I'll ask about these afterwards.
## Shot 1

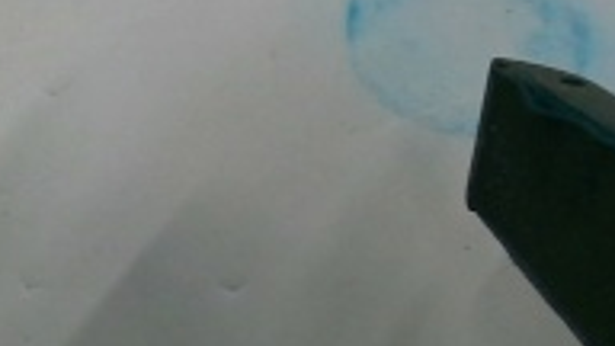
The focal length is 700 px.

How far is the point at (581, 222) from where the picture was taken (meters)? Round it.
About 0.09m.
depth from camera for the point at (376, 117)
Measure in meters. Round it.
About 0.14m.
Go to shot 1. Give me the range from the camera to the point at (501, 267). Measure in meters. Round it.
About 0.12m.
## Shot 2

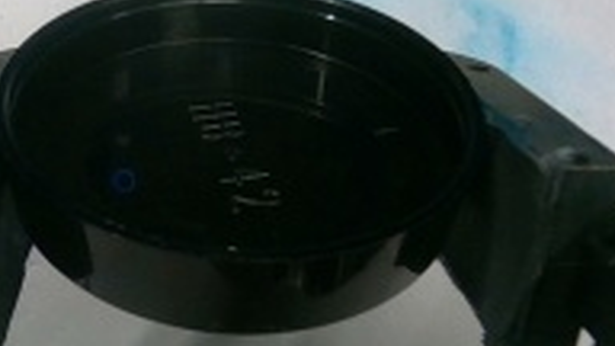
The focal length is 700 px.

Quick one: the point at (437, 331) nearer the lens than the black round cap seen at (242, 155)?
No.
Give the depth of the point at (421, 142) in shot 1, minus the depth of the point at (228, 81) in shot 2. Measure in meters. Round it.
0.04m.
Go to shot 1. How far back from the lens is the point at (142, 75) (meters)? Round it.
About 0.14m.
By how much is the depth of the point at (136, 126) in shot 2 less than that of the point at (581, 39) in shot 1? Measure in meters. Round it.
0.05m.
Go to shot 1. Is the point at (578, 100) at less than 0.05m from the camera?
No.
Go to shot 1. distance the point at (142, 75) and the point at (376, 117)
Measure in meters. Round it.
About 0.05m.
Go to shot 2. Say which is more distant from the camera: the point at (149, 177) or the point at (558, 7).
The point at (558, 7).
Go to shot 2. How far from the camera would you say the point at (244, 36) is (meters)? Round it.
About 0.09m.
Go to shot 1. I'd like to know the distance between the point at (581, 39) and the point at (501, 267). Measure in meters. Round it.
About 0.05m.
